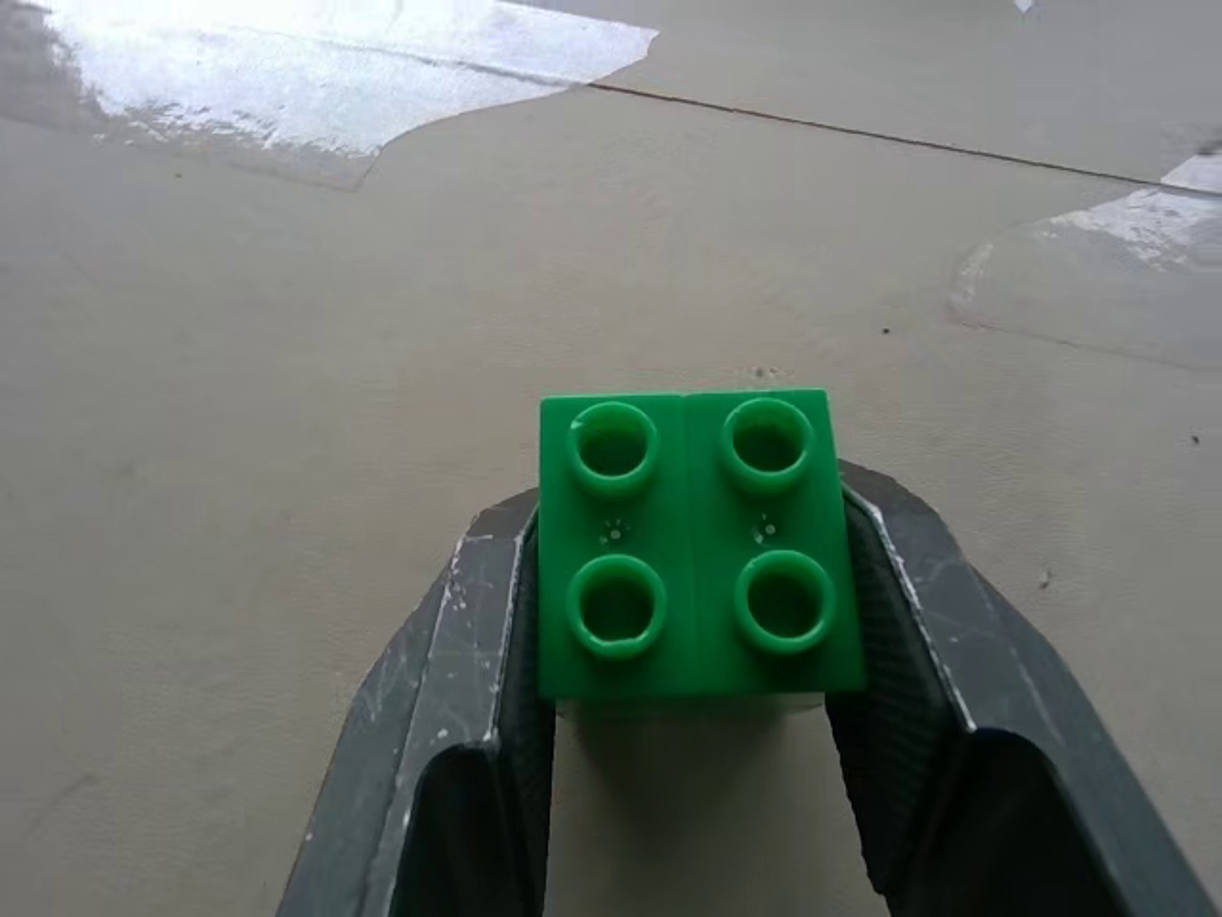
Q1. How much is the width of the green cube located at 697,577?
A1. 3.1 centimetres

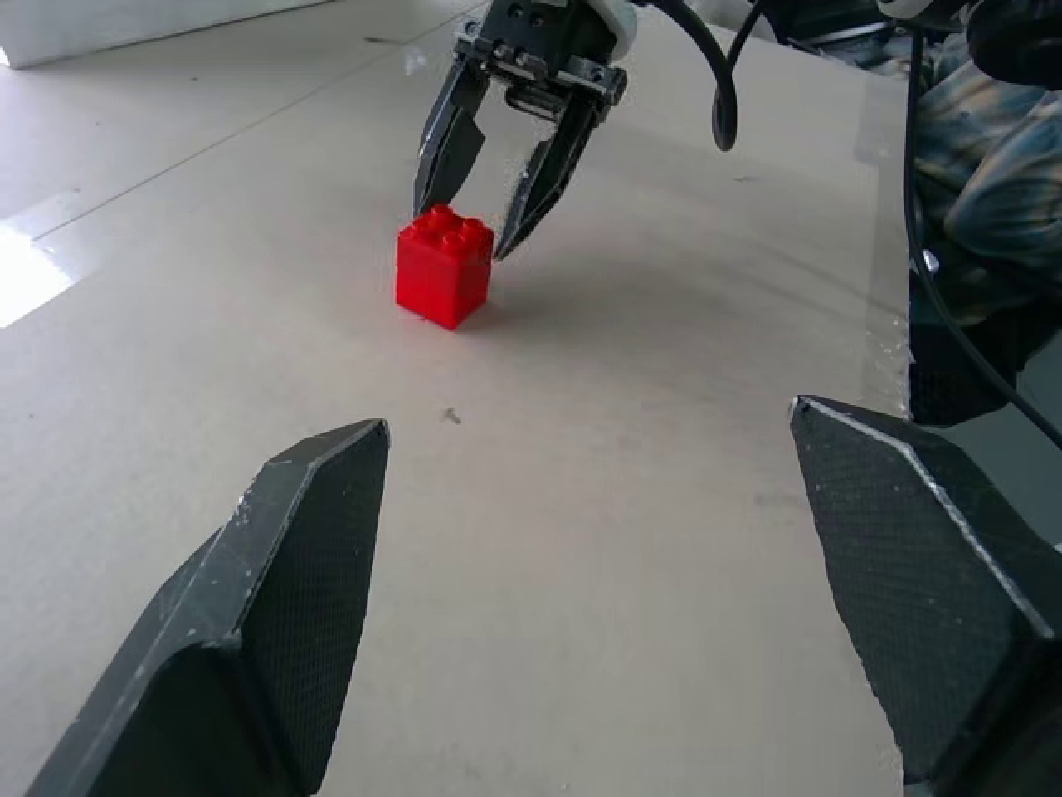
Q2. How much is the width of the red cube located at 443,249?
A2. 3.9 centimetres

